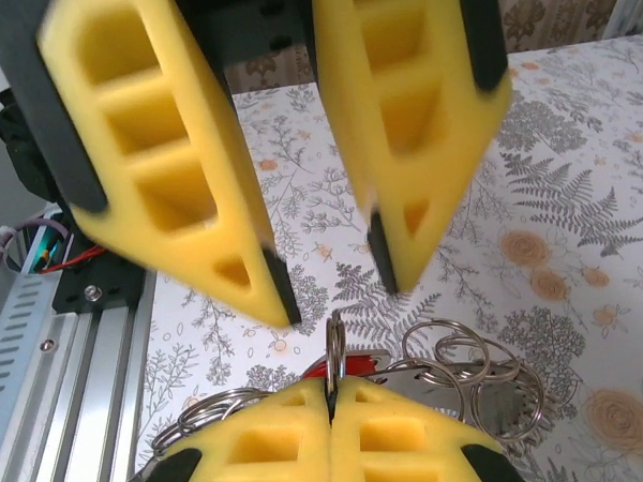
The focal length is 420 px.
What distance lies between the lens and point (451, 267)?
0.35 meters

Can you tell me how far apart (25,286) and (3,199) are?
0.15m

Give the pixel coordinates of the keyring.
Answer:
(334, 345)

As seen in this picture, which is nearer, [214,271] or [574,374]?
[214,271]

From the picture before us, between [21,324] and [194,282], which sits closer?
[194,282]

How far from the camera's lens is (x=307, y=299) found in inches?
13.46

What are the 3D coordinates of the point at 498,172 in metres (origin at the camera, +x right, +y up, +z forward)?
(0.183, 0.070, 0.430)

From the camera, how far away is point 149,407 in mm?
291

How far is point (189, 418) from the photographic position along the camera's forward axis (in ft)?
0.90

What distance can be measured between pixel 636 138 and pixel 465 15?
50.9cm

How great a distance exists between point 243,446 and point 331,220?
13.25 inches

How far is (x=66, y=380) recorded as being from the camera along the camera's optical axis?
1.014 ft

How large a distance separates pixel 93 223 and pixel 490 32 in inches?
2.75

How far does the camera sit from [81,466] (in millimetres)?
268

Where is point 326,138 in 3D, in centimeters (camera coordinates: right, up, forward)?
(0.6, 12.1, 49.5)

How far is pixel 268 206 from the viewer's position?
0.42 metres

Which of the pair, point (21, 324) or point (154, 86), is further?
point (21, 324)

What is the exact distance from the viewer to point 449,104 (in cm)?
6.7
